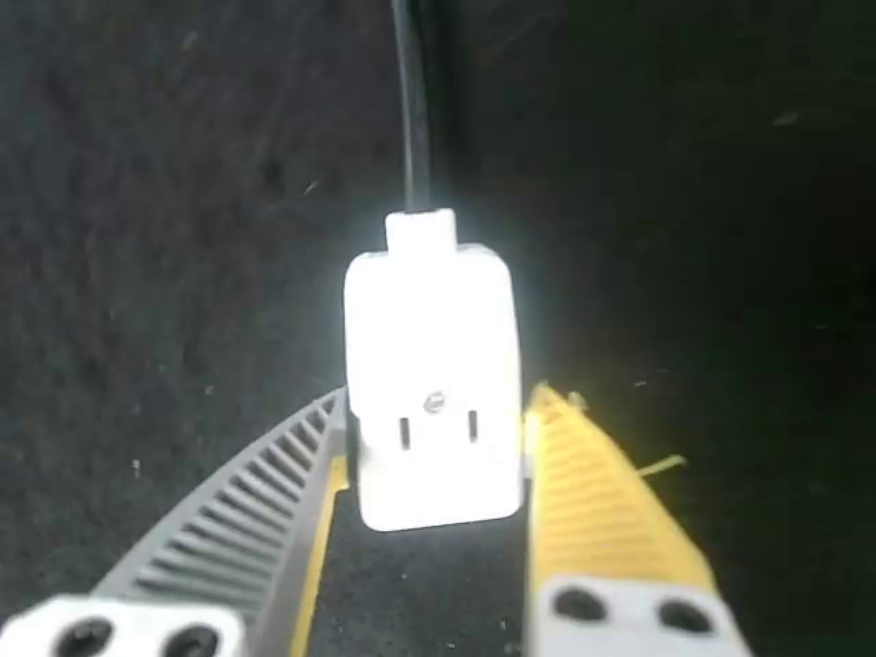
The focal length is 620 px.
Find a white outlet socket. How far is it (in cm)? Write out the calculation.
Location: (431, 371)
Edges: (348, 269), (500, 257)
Size in the image = √((500 − 348)² + (269 − 257)²) = 152 px
Physical size ≈ 2.7 cm
Distance = focal length × physical size / size in the image = 620 × 2.7 / 152 = 11.0 cm
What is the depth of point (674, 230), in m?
0.122
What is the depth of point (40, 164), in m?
0.117
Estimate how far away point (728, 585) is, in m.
0.149
